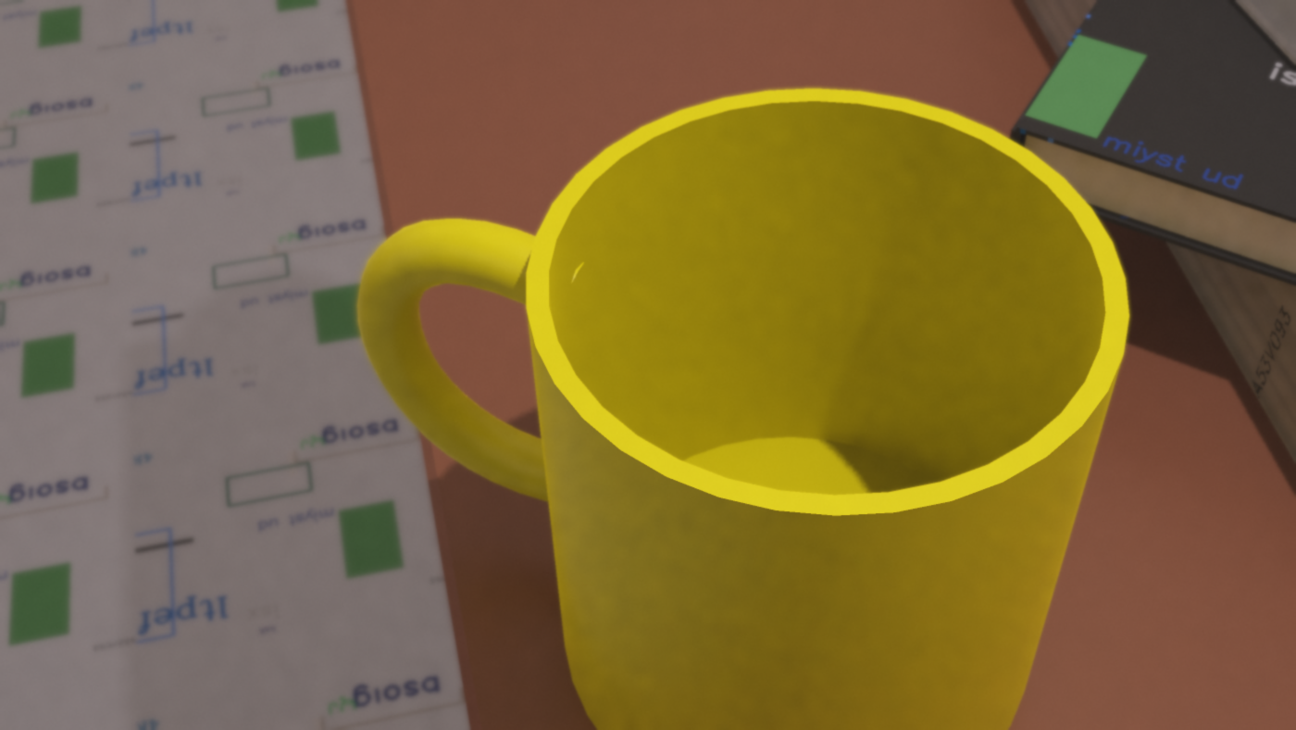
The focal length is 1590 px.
I'd like the distance from the camera to the mug at [794, 370].
=> Depth: 11.1 in.
How far is point [41, 383] from where the picture was taken?
=> Roughly 58.3 in.
Seen from the camera, which is farther off, point [1046, 254] or point [1255, 54]?
=> Point [1255, 54], by depth.
